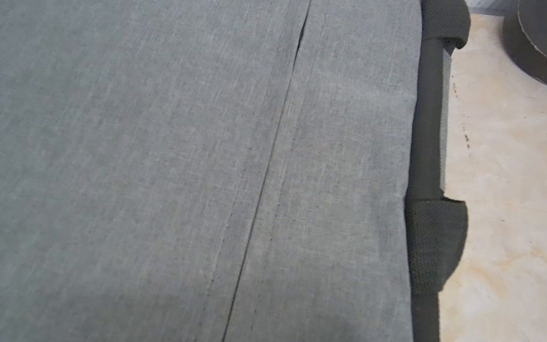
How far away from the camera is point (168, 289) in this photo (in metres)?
0.10

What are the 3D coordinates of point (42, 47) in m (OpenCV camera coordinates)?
(-0.108, -0.054, 0.136)

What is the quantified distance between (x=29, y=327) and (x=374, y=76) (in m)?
0.18

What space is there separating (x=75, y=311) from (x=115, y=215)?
1.34 inches

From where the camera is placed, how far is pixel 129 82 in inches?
5.41

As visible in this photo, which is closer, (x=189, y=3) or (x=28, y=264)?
(x=28, y=264)

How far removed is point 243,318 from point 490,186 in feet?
0.77

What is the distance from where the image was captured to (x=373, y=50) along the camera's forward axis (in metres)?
0.18

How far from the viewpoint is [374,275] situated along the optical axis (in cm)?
11.8

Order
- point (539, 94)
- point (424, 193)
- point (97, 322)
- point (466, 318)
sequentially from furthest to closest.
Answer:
point (539, 94)
point (466, 318)
point (424, 193)
point (97, 322)

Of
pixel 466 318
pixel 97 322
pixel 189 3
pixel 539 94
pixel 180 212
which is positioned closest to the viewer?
pixel 97 322

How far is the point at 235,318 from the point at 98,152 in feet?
0.27

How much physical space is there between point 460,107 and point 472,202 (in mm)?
89

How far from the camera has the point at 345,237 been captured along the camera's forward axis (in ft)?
0.40

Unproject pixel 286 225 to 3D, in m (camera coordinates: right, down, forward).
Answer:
(0.005, 0.021, 0.120)

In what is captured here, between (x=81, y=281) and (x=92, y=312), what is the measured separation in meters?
0.01

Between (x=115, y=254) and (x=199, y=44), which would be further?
(x=199, y=44)

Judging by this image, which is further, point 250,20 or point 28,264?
point 250,20

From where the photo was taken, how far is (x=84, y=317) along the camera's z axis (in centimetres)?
8.9

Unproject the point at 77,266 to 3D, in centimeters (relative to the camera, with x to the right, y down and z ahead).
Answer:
(-7.0, 3.2, 9.7)

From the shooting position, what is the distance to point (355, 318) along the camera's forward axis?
0.355 ft

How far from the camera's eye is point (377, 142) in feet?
0.49

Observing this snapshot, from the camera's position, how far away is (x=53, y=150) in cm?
11.4
